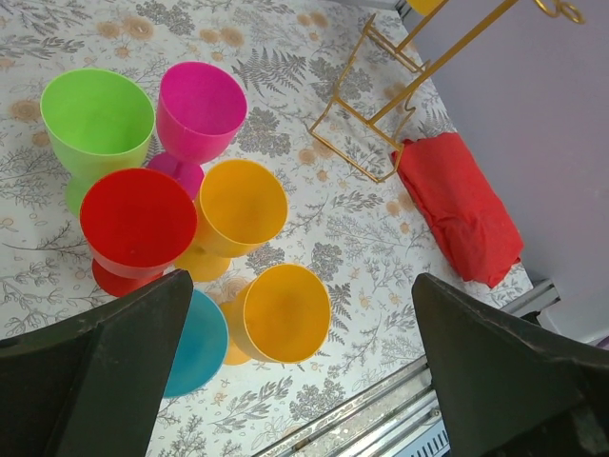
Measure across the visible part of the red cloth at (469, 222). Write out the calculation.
Physical span ~ 30.5 cm
Edges: (423, 140), (501, 279)
Span in the image = sqrt((501 - 423)**2 + (279 - 140)**2) = 159 px
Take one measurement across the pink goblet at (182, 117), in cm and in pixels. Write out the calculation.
Physical span ~ 7.3 cm
Edges: (159, 102), (227, 147)
Span in the image = sqrt((227 - 159)**2 + (147 - 102)**2) = 82 px
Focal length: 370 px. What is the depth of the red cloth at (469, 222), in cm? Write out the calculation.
Depth = focal length * physical span / span in the image = 370 * 30.5 / 159 = 71.0 cm
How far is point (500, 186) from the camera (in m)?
0.83
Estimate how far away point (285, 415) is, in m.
0.45
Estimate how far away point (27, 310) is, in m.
0.36
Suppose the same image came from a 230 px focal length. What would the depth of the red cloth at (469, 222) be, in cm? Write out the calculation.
Depth = focal length * physical span / span in the image = 230 * 30.5 / 159 = 44.1 cm
